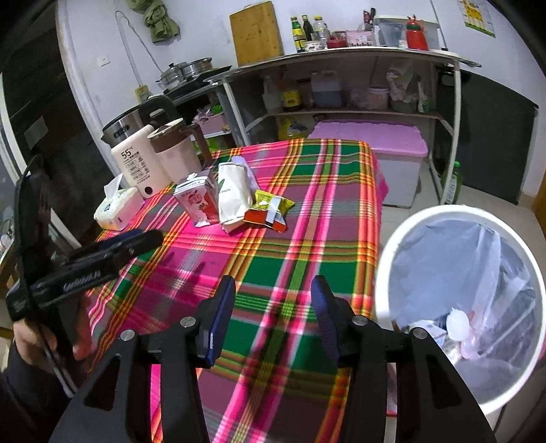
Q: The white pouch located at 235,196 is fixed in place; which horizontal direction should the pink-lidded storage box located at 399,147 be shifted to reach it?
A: left
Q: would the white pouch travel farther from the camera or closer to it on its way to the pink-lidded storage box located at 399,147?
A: farther
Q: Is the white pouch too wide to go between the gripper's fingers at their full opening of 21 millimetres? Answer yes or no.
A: yes
